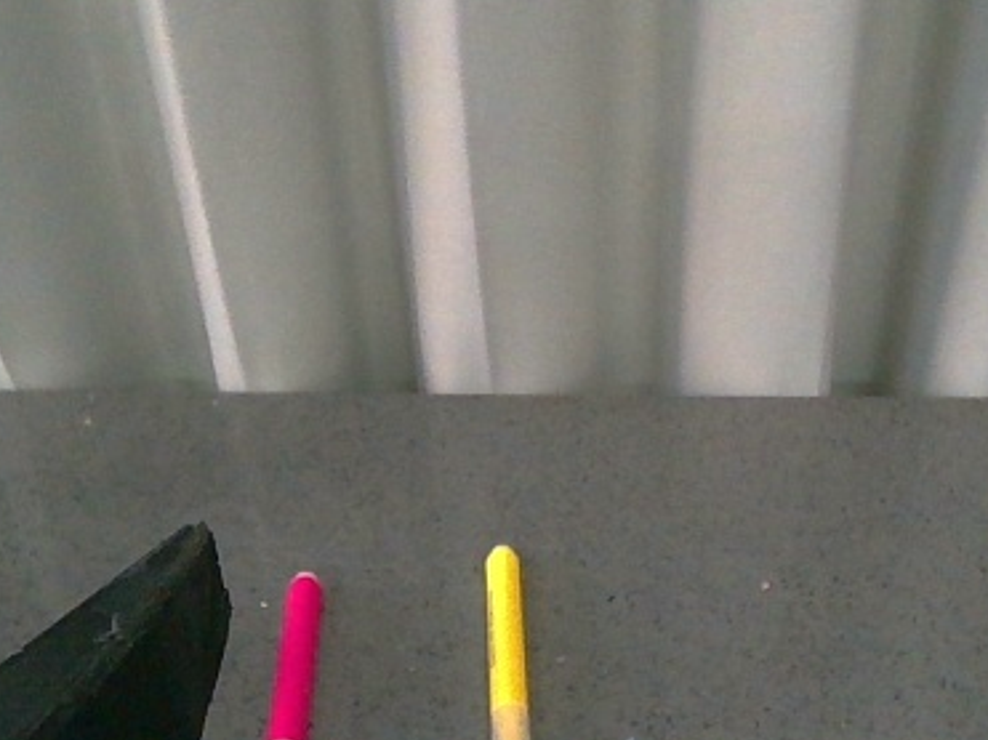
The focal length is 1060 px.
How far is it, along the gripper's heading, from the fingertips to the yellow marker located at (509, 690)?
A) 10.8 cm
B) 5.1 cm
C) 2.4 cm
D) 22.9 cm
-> D
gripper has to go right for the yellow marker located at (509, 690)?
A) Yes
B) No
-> B
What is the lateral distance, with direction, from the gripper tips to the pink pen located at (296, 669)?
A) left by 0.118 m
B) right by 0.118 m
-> A
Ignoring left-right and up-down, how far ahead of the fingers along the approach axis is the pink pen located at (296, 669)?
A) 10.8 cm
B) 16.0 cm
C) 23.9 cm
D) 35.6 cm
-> C
